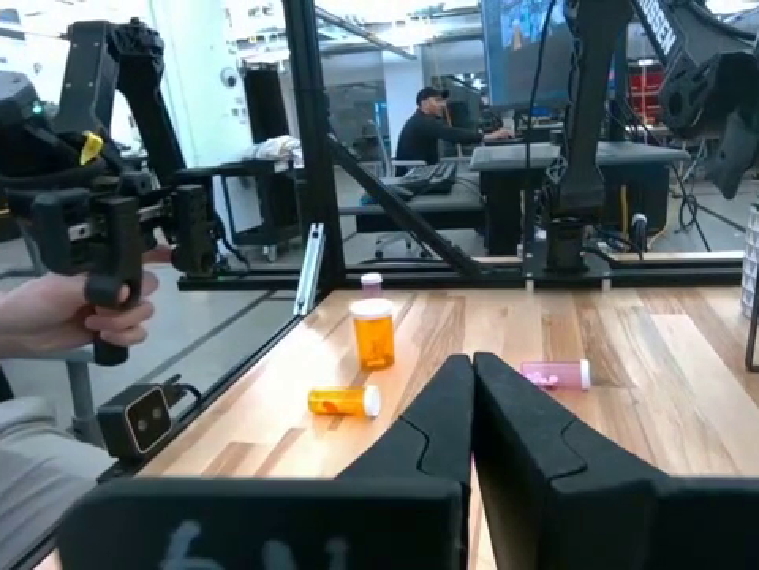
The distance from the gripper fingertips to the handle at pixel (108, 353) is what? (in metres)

0.372 m.

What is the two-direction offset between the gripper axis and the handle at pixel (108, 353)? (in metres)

Left: 0.250 m, down: 0.127 m.

